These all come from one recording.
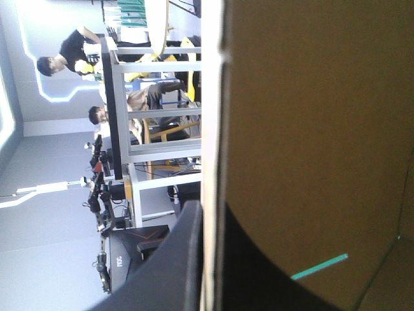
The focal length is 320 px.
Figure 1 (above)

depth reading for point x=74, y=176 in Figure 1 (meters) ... 4.41
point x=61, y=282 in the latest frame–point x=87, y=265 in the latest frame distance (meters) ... 0.24
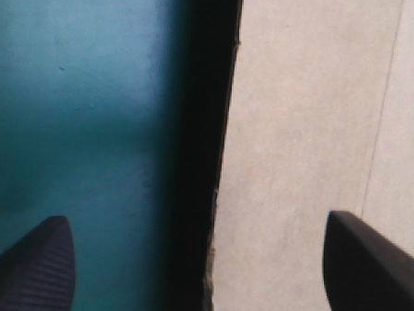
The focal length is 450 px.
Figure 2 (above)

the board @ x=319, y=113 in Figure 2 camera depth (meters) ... 0.18
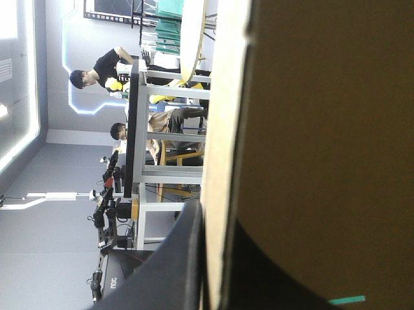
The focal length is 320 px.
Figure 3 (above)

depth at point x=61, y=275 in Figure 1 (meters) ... 2.78
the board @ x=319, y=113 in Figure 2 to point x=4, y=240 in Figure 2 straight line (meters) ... 0.12
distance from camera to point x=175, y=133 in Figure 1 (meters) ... 3.77
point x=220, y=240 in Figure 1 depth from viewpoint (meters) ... 0.09
